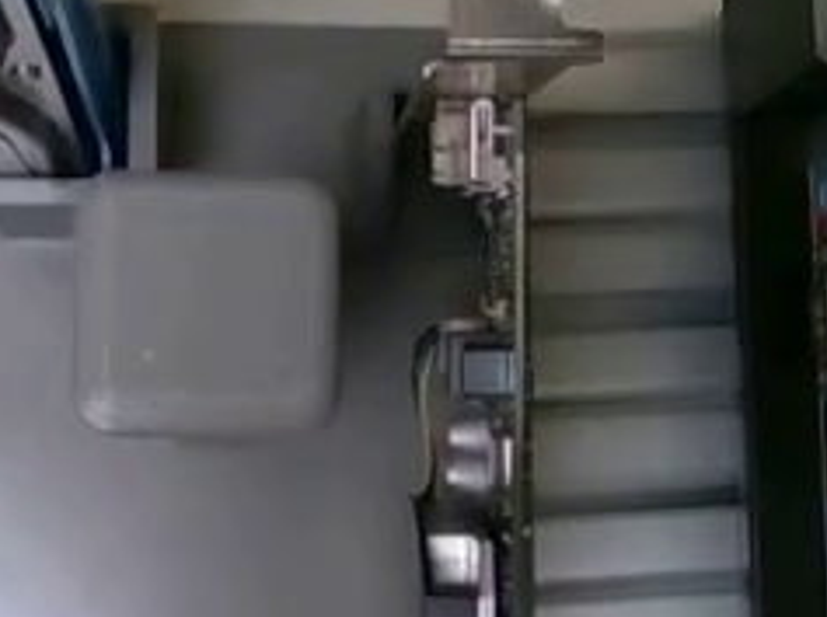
How far should the jaws open to grab the square grey block at (204, 273) in centimeters? Leave out the unit. 3
